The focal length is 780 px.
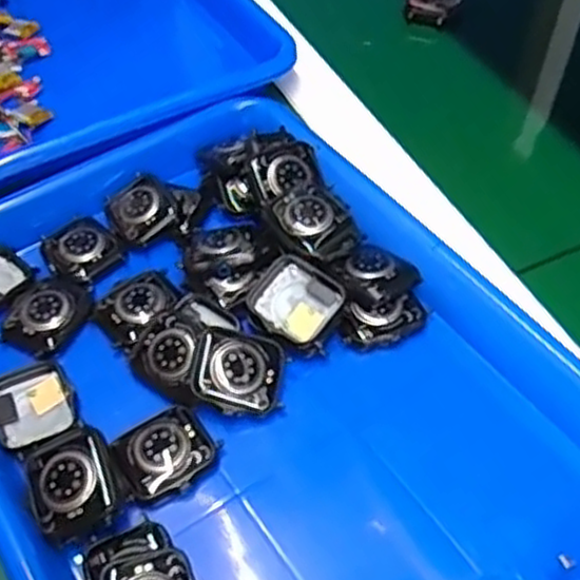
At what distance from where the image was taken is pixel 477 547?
0.330 meters

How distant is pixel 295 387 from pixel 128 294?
99mm

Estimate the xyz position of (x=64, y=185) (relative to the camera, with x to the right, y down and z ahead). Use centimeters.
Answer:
(-12.9, -6.0, 43.7)

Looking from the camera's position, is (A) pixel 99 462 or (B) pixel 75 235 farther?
(B) pixel 75 235

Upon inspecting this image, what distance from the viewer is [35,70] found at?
534 mm

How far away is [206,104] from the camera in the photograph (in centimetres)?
46.9

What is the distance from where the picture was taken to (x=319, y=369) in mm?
380

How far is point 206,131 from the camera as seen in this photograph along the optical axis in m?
0.466

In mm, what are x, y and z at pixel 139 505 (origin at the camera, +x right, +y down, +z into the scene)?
(-65, 93, 334)

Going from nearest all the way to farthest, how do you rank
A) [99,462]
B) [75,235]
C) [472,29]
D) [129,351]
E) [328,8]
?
[99,462], [129,351], [75,235], [328,8], [472,29]

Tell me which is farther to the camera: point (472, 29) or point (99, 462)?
point (472, 29)

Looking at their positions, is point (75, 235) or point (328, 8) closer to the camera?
point (75, 235)

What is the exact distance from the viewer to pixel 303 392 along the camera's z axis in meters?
0.374

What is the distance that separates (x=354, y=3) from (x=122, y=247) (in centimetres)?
52.4

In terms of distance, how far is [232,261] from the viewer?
1.325 ft

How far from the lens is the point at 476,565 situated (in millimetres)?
324

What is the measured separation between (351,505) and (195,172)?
223 mm

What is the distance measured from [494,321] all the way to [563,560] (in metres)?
0.111

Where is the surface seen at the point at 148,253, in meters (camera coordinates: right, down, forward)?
(-0.079, -0.020, 0.427)

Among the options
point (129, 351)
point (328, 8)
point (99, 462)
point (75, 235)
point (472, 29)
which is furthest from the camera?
point (472, 29)

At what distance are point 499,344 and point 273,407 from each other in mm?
111

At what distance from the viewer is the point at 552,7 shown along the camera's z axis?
90.1 centimetres

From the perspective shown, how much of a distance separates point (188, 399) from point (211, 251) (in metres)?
0.084
